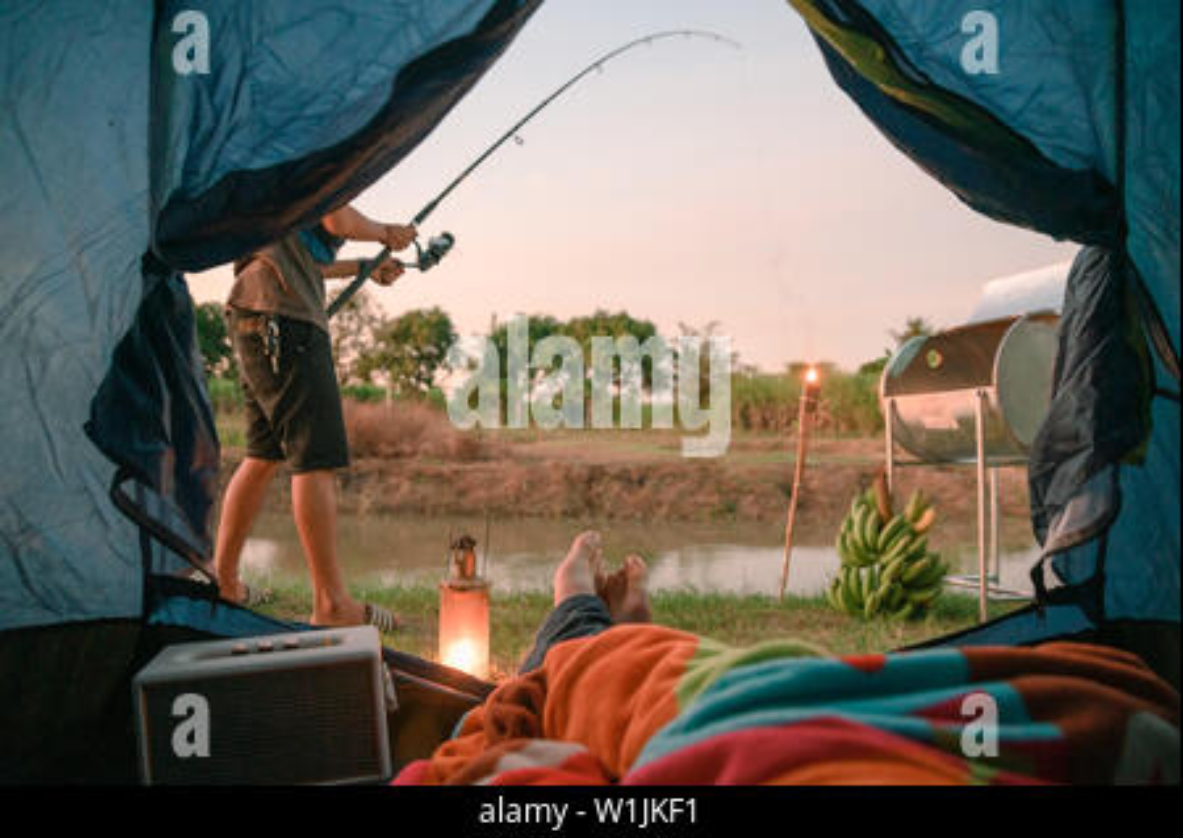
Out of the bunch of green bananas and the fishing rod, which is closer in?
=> the fishing rod
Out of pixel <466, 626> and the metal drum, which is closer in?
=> pixel <466, 626>
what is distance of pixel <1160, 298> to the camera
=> about 1.97 metres
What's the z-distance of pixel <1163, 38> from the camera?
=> about 1.91 metres
